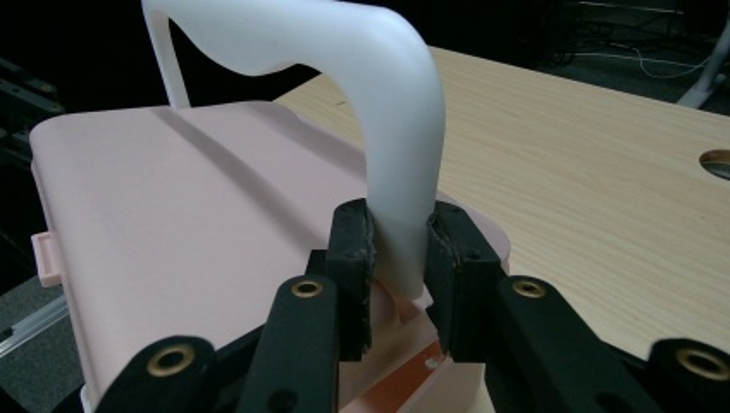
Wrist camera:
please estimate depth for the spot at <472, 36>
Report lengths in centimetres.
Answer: 154.3 cm
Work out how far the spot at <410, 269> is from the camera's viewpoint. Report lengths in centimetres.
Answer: 10.2 cm
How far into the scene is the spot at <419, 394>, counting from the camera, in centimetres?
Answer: 14.7 cm
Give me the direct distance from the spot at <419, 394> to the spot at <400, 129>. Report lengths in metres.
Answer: 0.113 m
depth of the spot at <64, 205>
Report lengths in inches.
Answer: 6.0 in
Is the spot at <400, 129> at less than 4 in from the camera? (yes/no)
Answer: yes
